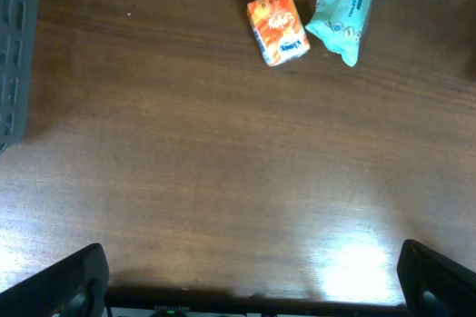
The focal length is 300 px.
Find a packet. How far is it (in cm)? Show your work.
Pixel: (338, 23)
Edges: (313, 16), (364, 29)
Size in pixels = √((364 − 313)² + (29 − 16)²) = 53 px
True size ≈ 6.2 cm
Depth = focal length × true size ÷ size in pixels = 300 × 6.2 ÷ 53 = 35.1 cm
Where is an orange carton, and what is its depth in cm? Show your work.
Pixel: (273, 15)
Edges: (255, 36), (299, 20)
Size in pixels = √((299 − 255)² + (36 − 20)²) = 47 px
True size ≈ 5.5 cm
Depth = focal length × true size ÷ size in pixels = 300 × 5.5 ÷ 47 = 35.1 cm
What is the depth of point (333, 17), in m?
0.339
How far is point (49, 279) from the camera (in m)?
0.071
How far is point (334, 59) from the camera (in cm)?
38.7
